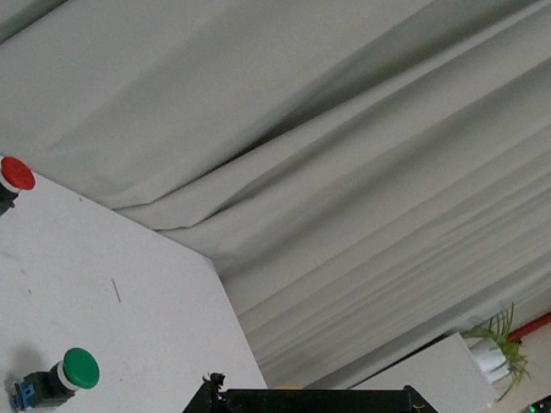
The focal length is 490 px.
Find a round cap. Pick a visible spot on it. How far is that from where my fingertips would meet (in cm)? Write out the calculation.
Where the fingertips would meet: pixel (302, 383), depth ≈ 10.2 cm
Round cap: pixel (80, 365), depth ≈ 41.2 cm
Forward = object depth − fingertip depth = 41.2 − 10.2 = 31.0 cm
Right of the fingertips ≈ -16.0 cm
Down from the fingertips ≈ 5.1 cm
Distance = √(forward² + right² + down²) = √(31.0² + (-16.0)² + 5.1²) = 35.3 cm
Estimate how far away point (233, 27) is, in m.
0.54
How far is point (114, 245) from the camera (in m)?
0.73
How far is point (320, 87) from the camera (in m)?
0.69
